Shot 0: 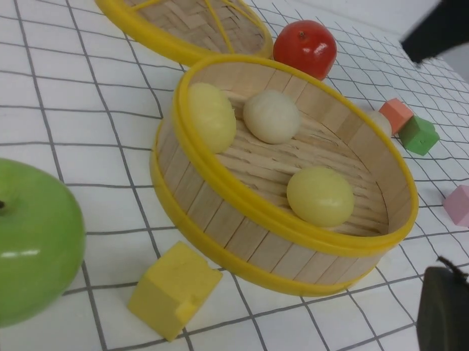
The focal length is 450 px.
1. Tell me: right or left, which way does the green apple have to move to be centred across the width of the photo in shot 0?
right
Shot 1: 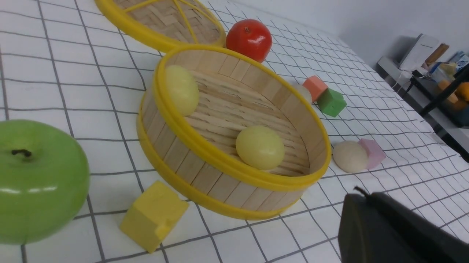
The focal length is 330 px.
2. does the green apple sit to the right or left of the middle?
left
